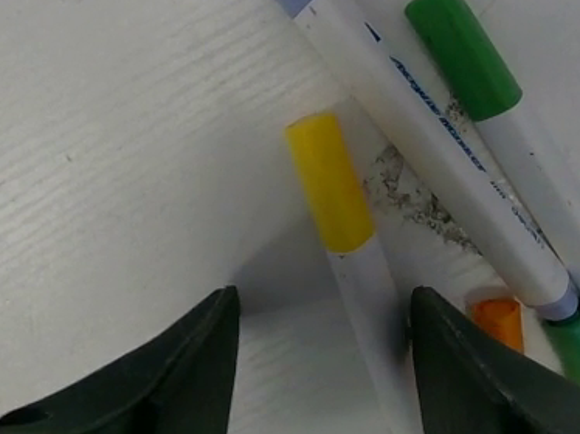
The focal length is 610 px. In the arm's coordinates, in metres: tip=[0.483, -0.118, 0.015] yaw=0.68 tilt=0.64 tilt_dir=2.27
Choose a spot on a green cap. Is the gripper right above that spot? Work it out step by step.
Green cap: pixel (487, 90)
Spot straight below the gripper: (323, 273)
Offset right in the image ≈ 0.036 m
Offset up in the image ≈ 0.044 m
Image right, in the arm's axes = (cos(yaw), sin(yaw)) = (cos(0.68), sin(0.68)) = (0.778, 0.629)
Image up, in the arm's axes = (-sin(yaw), cos(yaw)) = (-0.629, 0.778)
Move = offset right × image right + offset up × image up = 0.036 × (0.778, 0.629) + 0.044 × (-0.629, 0.778) = (0.000, 0.057) m
Goal = tip + move = (0.483, -0.118) + (0.000, 0.057) = (0.483, -0.061) m
Distance to move = √(0.000² + 0.057²) = 0.057 m
Lined up (within 0.02 m)? 0.057 ≥ 0.02, so no
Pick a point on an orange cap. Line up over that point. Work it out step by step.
Orange cap: pixel (497, 315)
Spot straight below the gripper: (323, 273)
Offset right in the image ≈ 0.043 m
Offset up in the image ≈ -0.009 m
Image right, in the arm's axes = (cos(yaw), sin(yaw)) = (cos(0.68), sin(0.68)) = (0.778, 0.629)
Image up, in the arm's axes = (-sin(yaw), cos(yaw)) = (-0.629, 0.778)
Move = offset right × image right + offset up × image up = 0.043 × (0.778, 0.629) + (-0.009) × (-0.629, 0.778) = (0.039, 0.020) m
Goal = tip + move = (0.483, -0.118) + (0.039, 0.020) = (0.522, -0.098) m
Distance to move = √(0.039² + 0.020²) = 0.044 m
Lined up already (within 0.02 m)? 0.044 ≥ 0.02, so no
